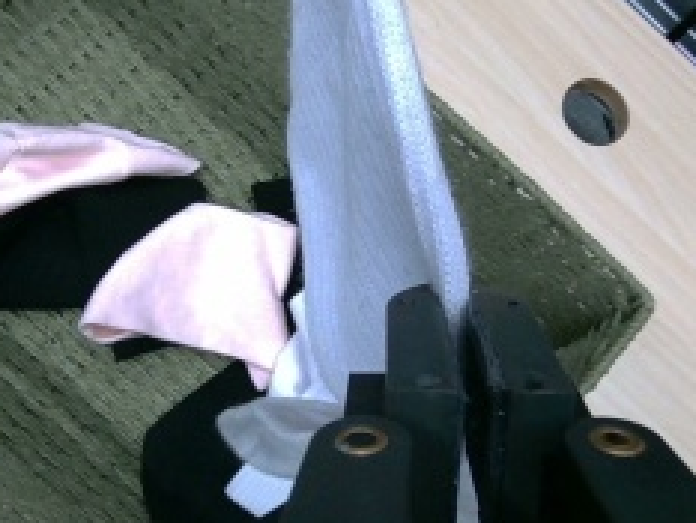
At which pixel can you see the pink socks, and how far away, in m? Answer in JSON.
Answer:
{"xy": [189, 279], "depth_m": 0.354}

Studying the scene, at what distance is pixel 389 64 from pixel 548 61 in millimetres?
375

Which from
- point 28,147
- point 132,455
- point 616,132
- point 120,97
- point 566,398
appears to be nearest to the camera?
point 566,398

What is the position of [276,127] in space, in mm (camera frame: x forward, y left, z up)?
(401, 42, 81)

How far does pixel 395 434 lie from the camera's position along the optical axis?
2.87 inches

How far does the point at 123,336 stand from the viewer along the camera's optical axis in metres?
0.34

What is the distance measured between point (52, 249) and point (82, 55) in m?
0.12

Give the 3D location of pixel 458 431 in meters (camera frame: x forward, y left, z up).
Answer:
(0.078, -0.014, -0.021)

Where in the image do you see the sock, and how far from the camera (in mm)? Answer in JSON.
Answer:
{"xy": [362, 177], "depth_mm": 142}

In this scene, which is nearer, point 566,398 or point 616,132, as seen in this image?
point 566,398

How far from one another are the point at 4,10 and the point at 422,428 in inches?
16.35

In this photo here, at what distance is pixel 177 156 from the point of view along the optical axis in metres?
0.37

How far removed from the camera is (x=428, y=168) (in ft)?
0.34

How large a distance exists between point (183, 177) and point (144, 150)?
0.03 meters

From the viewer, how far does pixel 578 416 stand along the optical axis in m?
0.08

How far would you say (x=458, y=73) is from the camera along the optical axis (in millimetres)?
427

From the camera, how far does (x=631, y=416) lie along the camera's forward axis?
1.284ft

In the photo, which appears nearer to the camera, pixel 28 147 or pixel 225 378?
pixel 28 147

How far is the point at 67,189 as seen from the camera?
1.174 ft
